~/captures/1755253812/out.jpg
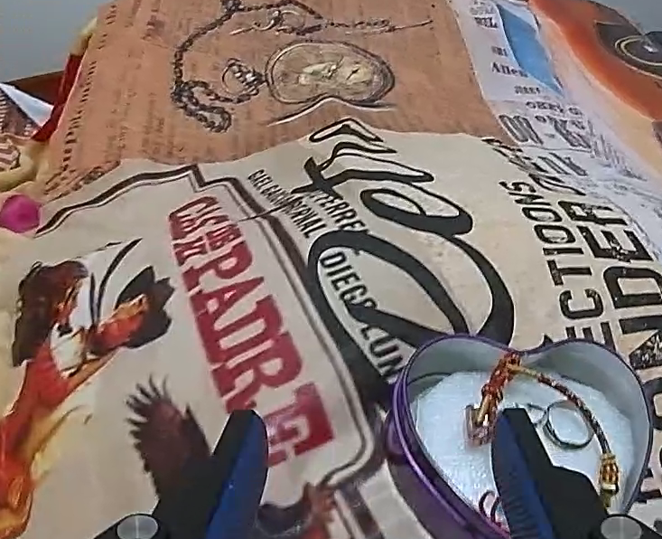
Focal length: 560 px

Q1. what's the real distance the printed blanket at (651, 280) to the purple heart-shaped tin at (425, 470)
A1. 17.5 centimetres.

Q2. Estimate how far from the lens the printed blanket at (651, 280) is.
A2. 25.9 centimetres.

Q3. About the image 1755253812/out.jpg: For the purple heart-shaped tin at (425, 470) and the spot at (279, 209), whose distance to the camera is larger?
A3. The spot at (279, 209).

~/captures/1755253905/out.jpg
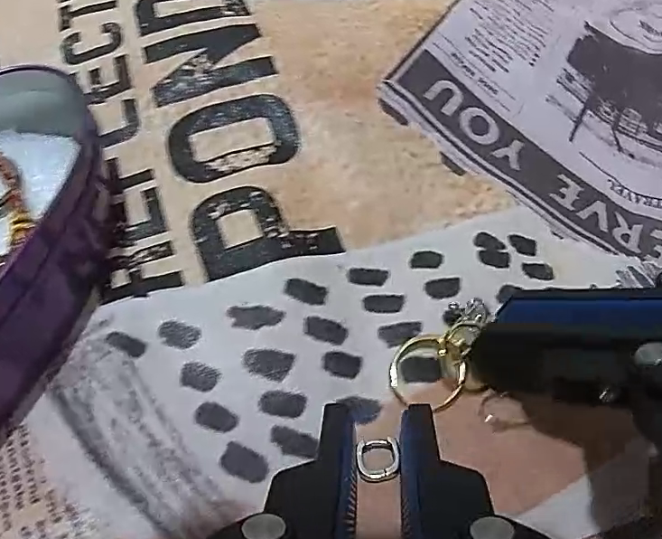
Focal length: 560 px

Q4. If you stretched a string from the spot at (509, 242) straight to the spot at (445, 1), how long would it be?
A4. 11.6 centimetres.

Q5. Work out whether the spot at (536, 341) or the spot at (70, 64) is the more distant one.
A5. The spot at (70, 64).

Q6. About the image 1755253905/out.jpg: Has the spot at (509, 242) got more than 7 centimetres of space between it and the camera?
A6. Yes.

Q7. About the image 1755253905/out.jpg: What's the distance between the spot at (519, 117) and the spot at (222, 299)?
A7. 13.4 centimetres.

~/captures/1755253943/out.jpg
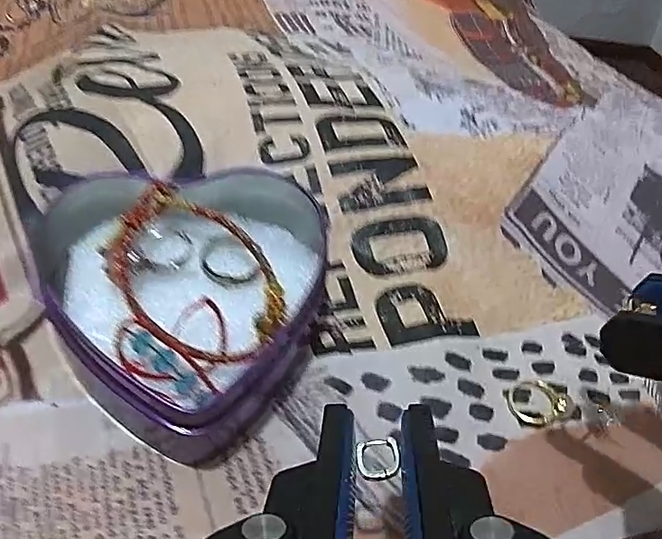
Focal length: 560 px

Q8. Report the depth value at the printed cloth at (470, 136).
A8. 28.1 centimetres.

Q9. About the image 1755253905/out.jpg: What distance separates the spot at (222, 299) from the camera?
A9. 14.0 centimetres.

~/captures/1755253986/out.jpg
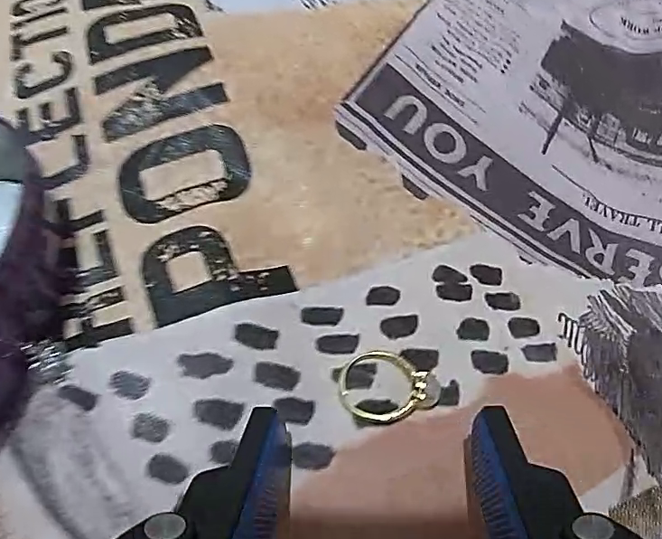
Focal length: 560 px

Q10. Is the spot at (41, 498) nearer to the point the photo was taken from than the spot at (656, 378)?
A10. Yes.

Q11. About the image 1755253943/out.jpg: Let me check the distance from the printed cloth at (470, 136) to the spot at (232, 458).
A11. 20.3 centimetres.

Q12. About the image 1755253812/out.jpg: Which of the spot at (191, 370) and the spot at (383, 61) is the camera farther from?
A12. The spot at (383, 61).

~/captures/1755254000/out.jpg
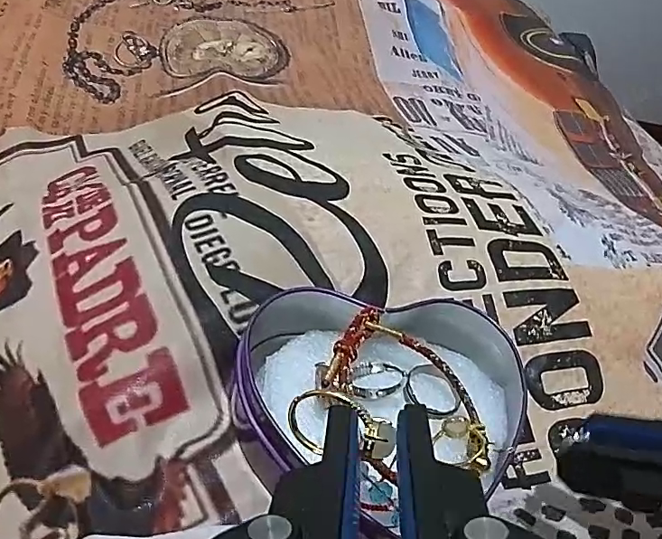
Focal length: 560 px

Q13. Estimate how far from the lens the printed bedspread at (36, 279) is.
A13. 22.5 centimetres.

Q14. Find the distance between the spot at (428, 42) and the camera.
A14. 60.1 centimetres.

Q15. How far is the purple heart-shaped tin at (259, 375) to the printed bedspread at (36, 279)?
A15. 12.4 centimetres.

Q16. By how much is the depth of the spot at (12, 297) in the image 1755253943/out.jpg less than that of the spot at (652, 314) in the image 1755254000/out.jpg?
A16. 7.5 centimetres.

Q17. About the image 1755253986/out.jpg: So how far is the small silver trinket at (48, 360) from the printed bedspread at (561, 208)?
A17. 17.2 centimetres.

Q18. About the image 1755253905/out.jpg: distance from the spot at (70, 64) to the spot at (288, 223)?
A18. 10.0 centimetres.

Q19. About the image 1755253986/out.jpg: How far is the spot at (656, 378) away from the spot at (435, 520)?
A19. 8.7 centimetres.

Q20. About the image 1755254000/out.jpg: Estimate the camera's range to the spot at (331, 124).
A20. 37.4 centimetres.

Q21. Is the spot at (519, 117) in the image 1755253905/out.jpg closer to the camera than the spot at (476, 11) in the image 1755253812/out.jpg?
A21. Yes.

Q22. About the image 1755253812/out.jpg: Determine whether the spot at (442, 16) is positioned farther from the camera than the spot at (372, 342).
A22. Yes.

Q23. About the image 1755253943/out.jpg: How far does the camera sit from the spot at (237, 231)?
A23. 18.9 centimetres.

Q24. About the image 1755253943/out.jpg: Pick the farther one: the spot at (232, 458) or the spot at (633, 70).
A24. The spot at (633, 70).

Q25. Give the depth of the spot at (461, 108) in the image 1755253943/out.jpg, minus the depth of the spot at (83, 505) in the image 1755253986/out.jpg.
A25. 19.2 centimetres.

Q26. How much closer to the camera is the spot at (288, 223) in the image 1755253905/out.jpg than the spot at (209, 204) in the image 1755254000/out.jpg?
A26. 9.6 centimetres.

